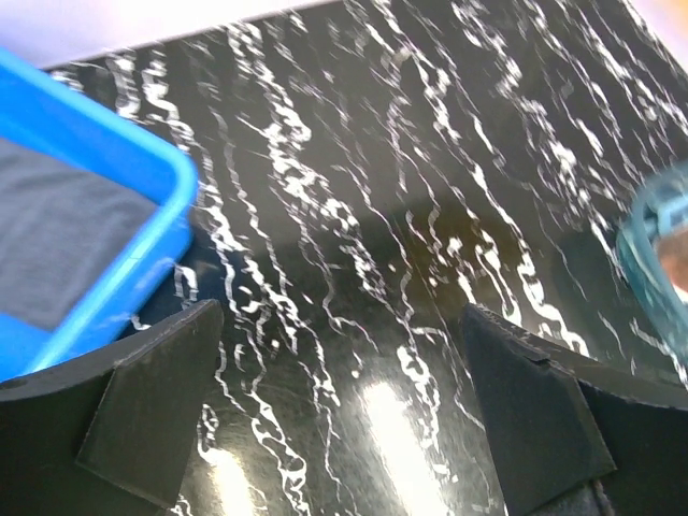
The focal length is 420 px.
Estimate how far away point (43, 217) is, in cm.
45.3
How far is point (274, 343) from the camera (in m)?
0.445
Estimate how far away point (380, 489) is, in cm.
40.7
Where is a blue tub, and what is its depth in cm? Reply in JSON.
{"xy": [46, 117], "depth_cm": 43.4}
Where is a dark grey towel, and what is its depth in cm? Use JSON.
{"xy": [68, 219], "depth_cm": 45.4}
